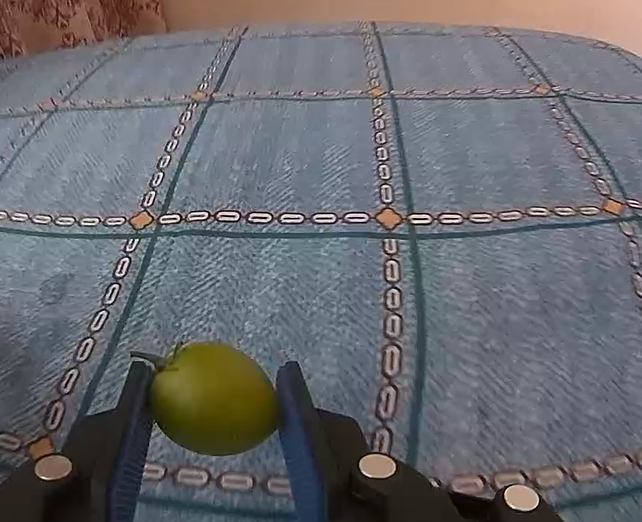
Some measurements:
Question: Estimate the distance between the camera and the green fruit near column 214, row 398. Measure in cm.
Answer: 10.0 centimeters.

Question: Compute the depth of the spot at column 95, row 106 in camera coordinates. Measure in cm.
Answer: 32.0 centimeters.

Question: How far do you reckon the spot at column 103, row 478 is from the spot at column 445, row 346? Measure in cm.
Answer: 14.1 centimeters.

